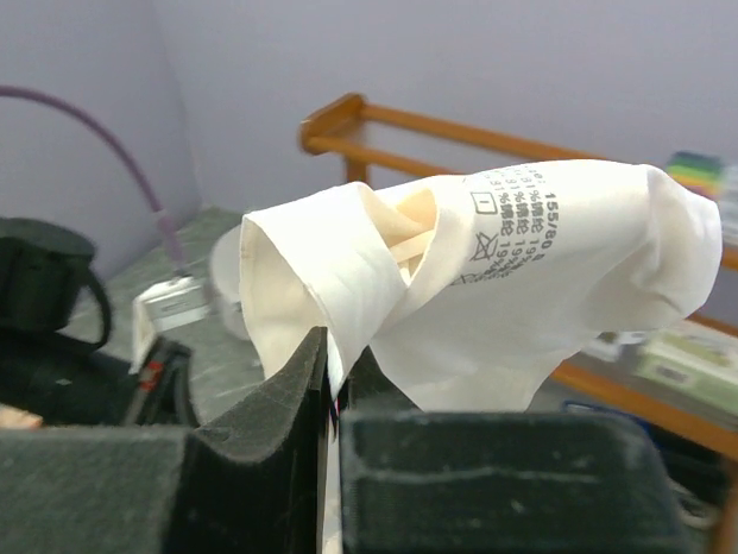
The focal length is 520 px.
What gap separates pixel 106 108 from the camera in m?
0.766

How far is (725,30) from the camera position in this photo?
1.540ft

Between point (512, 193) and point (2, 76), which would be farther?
point (2, 76)

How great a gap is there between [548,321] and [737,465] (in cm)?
45.0

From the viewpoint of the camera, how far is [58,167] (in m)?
0.724

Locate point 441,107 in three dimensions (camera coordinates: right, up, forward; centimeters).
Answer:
(9.1, 21.3, 65.2)

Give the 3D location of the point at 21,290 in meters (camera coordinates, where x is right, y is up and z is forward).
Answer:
(-0.211, -0.008, 0.306)

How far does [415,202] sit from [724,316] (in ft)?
2.101

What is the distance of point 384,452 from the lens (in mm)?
33

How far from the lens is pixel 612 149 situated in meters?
0.577

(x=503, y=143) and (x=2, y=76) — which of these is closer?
(x=503, y=143)

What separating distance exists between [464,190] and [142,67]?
82.6cm

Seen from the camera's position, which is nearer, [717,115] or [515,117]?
[717,115]

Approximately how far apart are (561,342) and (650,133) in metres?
0.470

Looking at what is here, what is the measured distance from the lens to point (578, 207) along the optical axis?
5.76 inches

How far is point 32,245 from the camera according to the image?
30.1cm

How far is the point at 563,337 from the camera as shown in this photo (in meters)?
0.179
